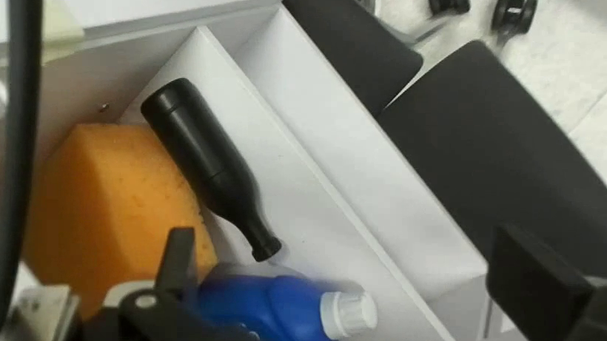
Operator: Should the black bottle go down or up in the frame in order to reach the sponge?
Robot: down
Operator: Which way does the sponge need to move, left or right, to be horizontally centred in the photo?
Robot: right
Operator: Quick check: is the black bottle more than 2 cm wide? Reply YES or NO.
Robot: YES
